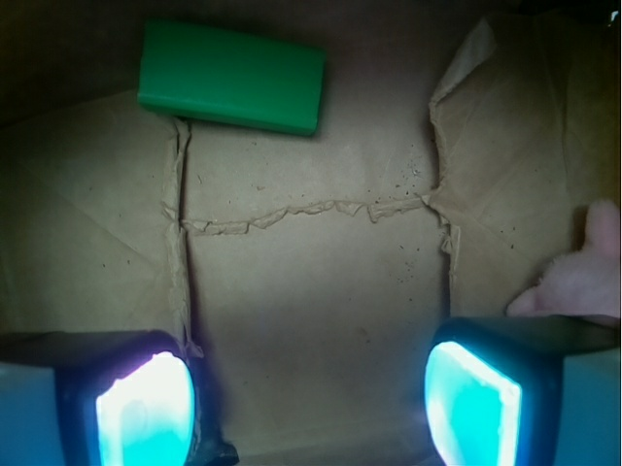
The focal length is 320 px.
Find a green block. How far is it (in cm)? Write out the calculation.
Position in the image: (232, 77)
Opposite edges: (140, 63), (322, 92)
Apparent size = sqrt((322 - 140)**2 + (92 - 63)**2) = 184 px
True size ~ 6.7 cm
Distance from the camera = focal length * true size / apparent size = 320 * 6.7 / 184 = 11.7 cm
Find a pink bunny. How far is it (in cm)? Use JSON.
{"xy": [581, 282], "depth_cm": 10.5}
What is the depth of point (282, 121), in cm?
11.9
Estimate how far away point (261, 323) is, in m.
0.132
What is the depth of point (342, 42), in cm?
13.3
